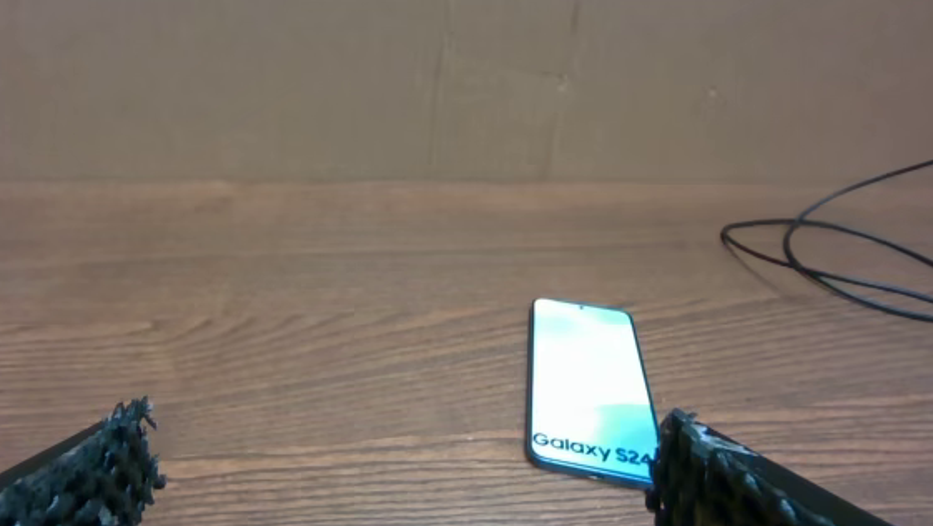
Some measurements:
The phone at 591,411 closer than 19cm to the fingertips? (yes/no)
No.
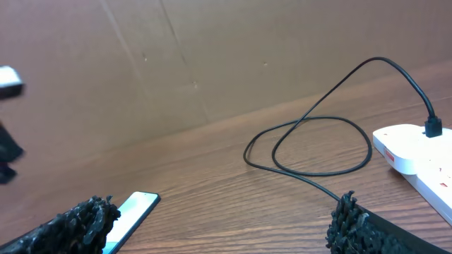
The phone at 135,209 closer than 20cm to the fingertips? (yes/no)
No.
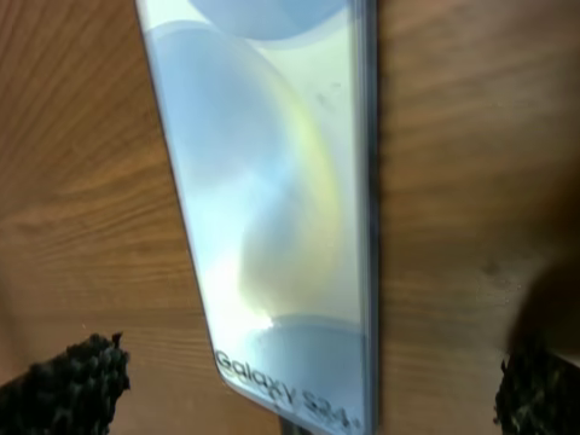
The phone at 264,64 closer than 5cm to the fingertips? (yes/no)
No.
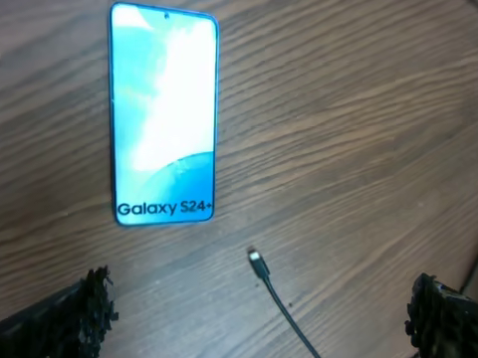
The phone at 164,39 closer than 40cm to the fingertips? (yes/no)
Yes.
